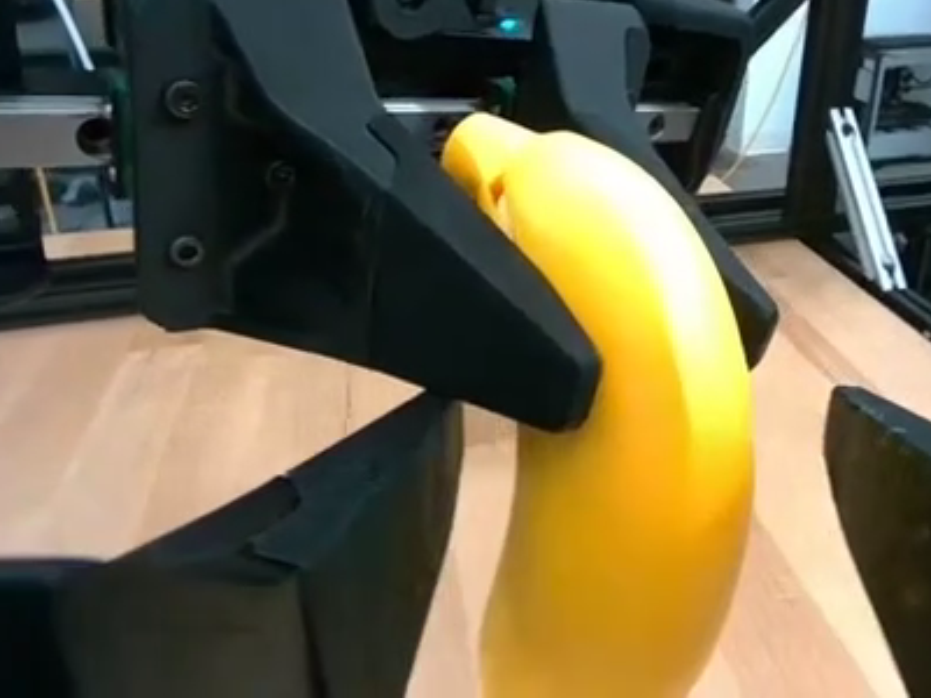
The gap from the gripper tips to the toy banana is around 0.027 metres.
